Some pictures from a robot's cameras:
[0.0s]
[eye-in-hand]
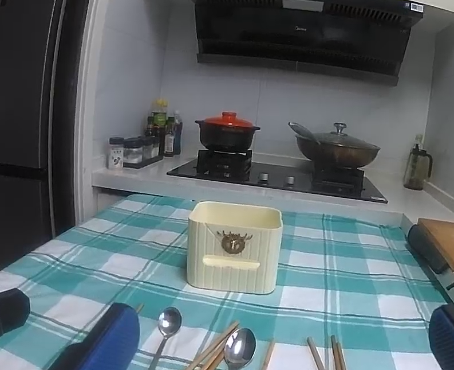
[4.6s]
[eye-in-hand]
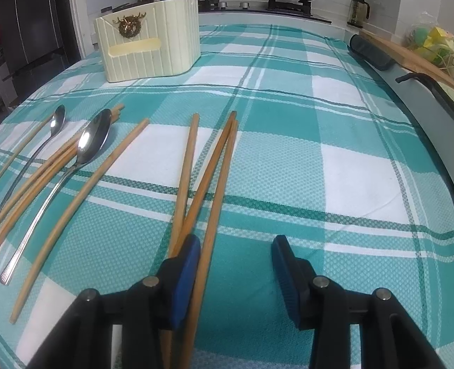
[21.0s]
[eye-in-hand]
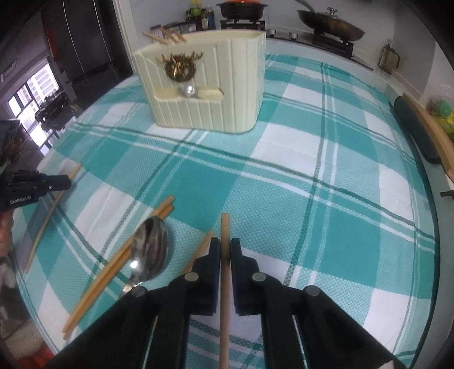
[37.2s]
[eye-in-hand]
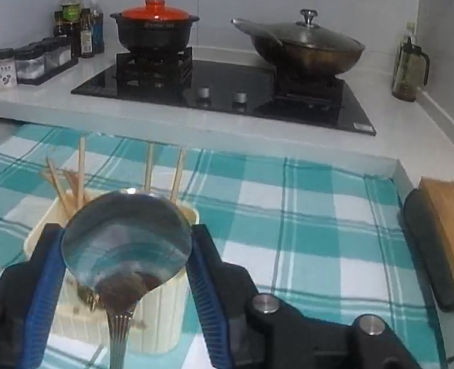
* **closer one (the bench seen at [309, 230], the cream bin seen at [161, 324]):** The cream bin
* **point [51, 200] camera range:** 22 in
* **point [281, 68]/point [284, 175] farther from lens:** Point [281, 68]
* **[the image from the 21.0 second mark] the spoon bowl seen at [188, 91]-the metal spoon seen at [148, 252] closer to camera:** The metal spoon
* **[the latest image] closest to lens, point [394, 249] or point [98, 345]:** Point [98, 345]
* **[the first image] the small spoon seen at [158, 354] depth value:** 16 in
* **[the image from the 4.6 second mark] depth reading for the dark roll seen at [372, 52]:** 12 in
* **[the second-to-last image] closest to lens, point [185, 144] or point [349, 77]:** Point [185, 144]
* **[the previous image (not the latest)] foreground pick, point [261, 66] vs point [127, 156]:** Point [261, 66]
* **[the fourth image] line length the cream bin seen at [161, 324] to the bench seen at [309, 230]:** 13 in
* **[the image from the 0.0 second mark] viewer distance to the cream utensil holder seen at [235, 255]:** 23 in
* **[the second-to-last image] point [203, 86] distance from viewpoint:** 6 in
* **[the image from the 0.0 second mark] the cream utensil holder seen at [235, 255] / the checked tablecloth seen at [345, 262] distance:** 12 in
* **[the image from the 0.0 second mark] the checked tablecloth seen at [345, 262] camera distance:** 29 in
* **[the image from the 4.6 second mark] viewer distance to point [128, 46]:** 10 in
